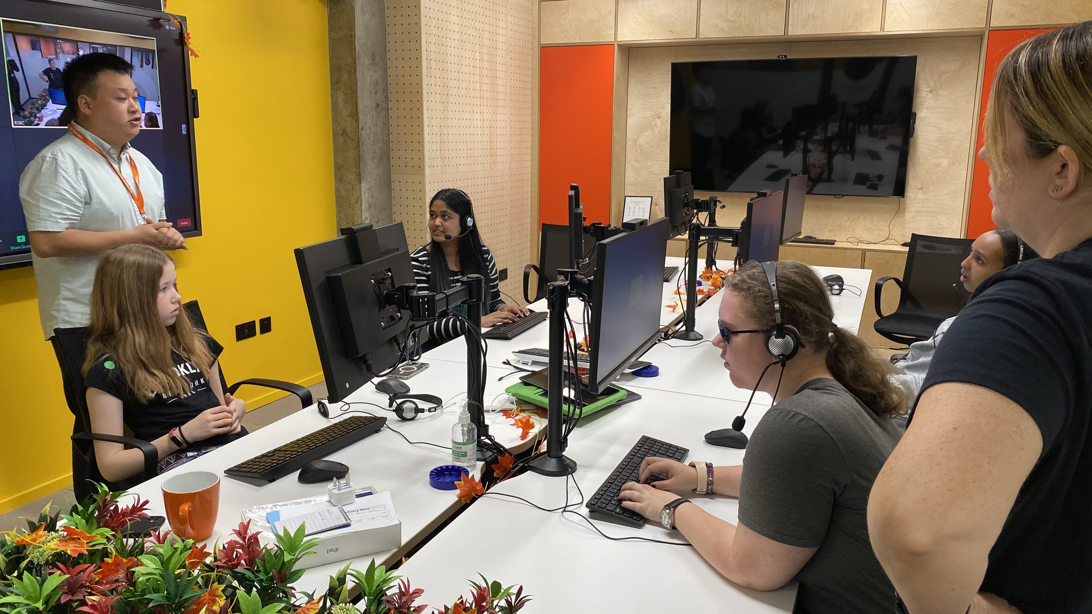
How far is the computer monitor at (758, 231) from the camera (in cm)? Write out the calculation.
Endpoints: (762, 191), (758, 261)
Actual size ≈ 32.3 cm
Size in the image = √((762 - 758)² + (261 - 191)²) = 70 px
Focal length ≈ 740 px
Depth = focal length × actual size / size in the image = 740 × 32.3 / 70 = 341.5 cm
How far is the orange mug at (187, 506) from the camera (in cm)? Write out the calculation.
Endpoints: (196, 470), (196, 541)
Actual size ≈ 13.6 cm
Size in the image = 541 - 470 = 71 px
Depth = focal length × actual size / size in the image = 740 × 13.6 / 71 = 141.7 cm
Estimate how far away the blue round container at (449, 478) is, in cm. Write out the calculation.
Endpoints: (429, 475), (467, 475)
Actual size ≈ 9.1 cm
Size in the image = 467 - 429 = 38 px
Depth = focal length × actual size / size in the image = 740 × 9.1 / 38 = 177.2 cm
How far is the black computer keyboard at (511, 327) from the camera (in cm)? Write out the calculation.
Endpoints: (485, 338), (547, 315)
Actual size ≈ 27.9 cm
Size in the image = √((547 - 485)² + (338 - 315)²) = 66 px
Depth = focal length × actual size / size in the image = 740 × 27.9 / 66 = 312.8 cm
